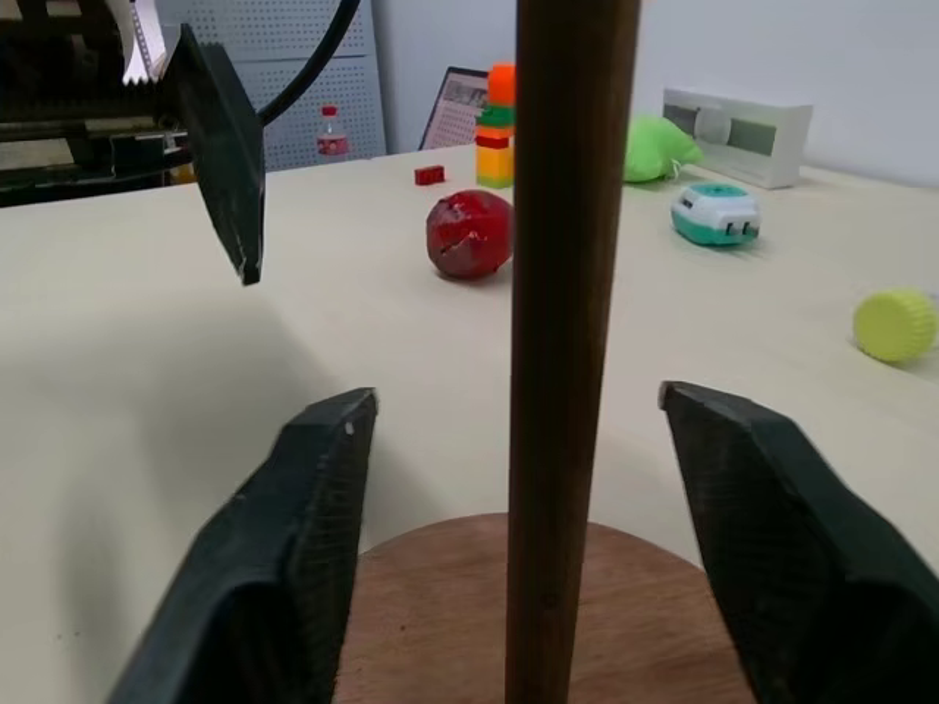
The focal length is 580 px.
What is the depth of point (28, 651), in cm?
15.6
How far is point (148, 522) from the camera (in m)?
0.20
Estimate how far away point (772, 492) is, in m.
0.07
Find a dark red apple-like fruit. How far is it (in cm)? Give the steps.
Pixel: (471, 223)
Edge pixels: (470, 191), (470, 277)
Size in the image = 277 − 191 = 86 px
Actual size ≈ 5.4 cm
Depth = focal length × actual size / size in the image = 580 × 5.4 / 86 = 36.4 cm
